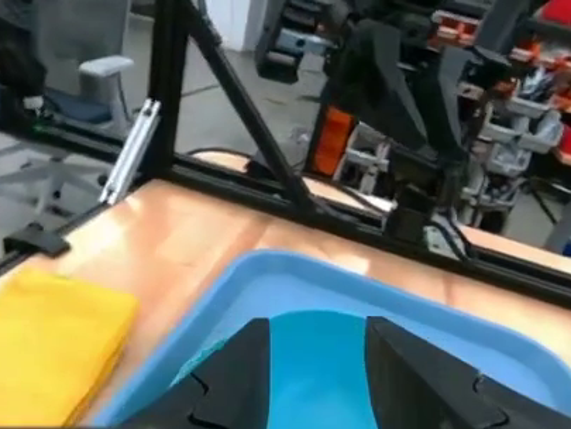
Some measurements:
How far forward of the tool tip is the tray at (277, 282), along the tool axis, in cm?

35.4cm

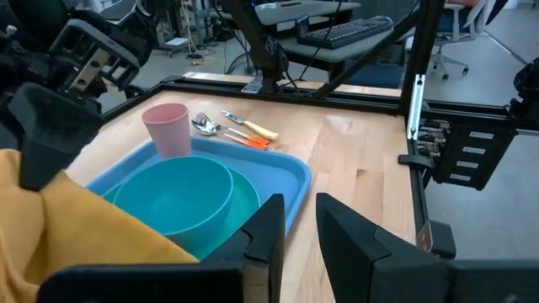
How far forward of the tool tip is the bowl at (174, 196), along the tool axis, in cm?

27.0cm

